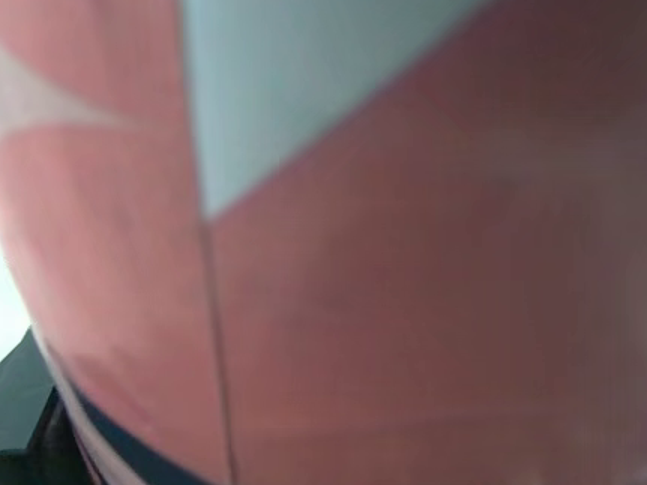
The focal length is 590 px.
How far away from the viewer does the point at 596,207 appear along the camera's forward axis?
1.79 inches

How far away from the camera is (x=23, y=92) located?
0.161 feet

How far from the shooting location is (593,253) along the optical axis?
0.153 ft

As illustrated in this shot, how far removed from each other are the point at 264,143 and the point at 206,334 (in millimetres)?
17

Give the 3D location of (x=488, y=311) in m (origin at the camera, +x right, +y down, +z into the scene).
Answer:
(0.013, 0.005, 0.047)

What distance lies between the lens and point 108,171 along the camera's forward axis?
0.155 ft

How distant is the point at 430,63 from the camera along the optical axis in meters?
0.04

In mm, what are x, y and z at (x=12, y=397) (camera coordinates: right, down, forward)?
(-33, 17, 61)

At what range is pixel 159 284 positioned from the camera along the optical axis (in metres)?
0.05

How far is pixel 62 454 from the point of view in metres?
0.06

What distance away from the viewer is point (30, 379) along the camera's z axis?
63mm

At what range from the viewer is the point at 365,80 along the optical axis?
4.2 centimetres

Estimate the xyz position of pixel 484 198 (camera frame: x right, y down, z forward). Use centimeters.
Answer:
(1.2, -0.3, 4.4)
